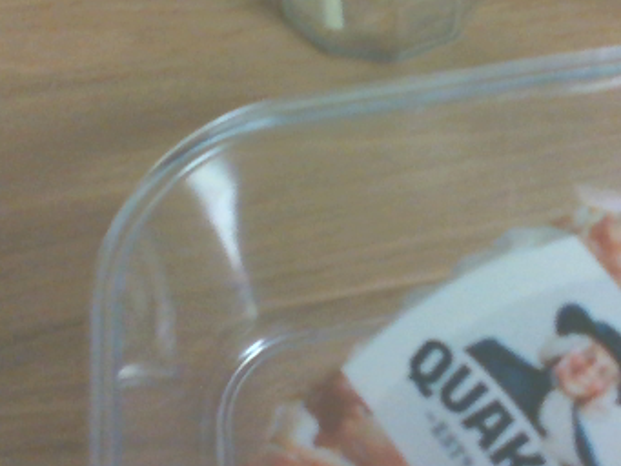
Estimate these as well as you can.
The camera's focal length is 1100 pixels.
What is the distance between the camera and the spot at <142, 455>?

Looks like 30.7 centimetres.

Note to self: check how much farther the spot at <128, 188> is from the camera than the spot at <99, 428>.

The gap is 12.1 centimetres.

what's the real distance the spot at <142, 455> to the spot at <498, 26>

Estimated: 18.6 centimetres.

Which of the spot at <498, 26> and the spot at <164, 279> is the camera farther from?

My answer is the spot at <498, 26>.

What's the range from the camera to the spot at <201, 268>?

Maybe 33.1 centimetres.

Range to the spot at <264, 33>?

38.1 centimetres, roughly.

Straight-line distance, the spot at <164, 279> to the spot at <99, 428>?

approx 9.9 centimetres

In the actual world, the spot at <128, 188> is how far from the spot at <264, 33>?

Roughly 7.5 centimetres in a straight line.

